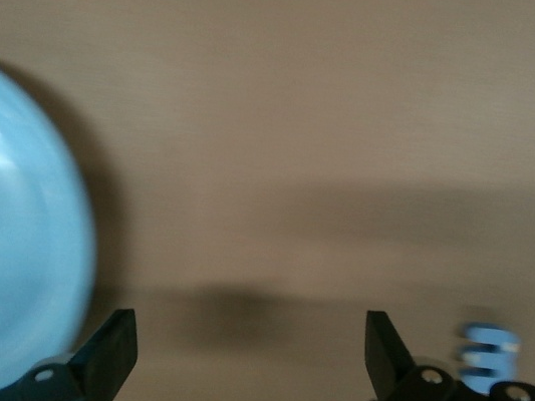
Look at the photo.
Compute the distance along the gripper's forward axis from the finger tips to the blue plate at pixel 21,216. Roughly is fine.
Estimated 0.04 meters.
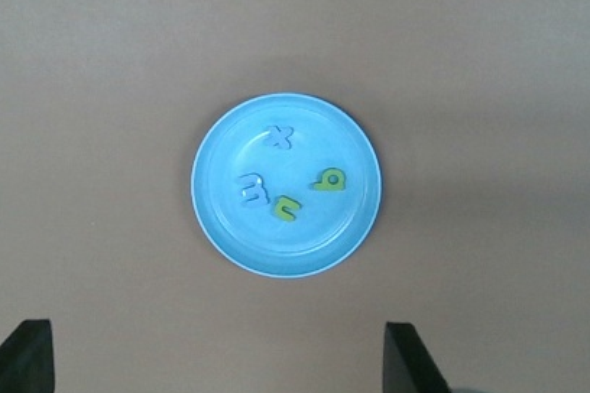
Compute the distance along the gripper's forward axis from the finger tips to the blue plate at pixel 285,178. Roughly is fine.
Estimated 0.45 meters.
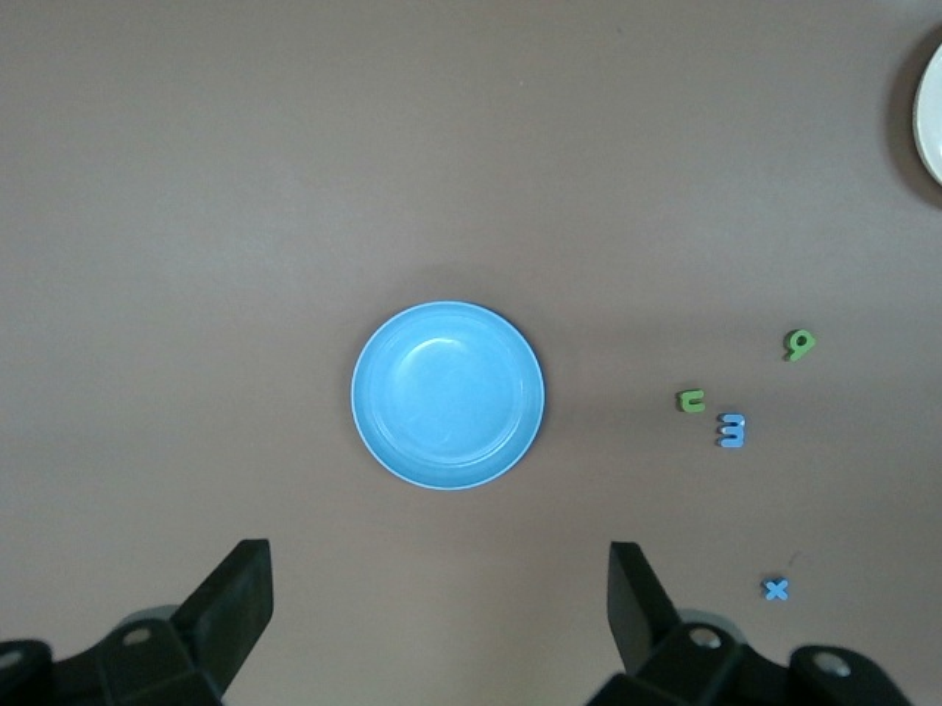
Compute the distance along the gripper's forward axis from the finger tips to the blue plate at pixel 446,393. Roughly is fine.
Estimated 0.45 meters.
